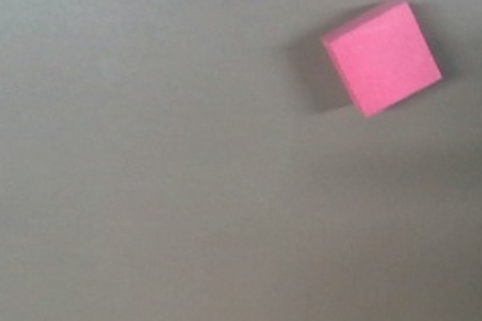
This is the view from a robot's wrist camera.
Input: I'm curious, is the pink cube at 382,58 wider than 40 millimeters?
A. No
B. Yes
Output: B
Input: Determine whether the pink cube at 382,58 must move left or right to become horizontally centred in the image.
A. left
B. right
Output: A
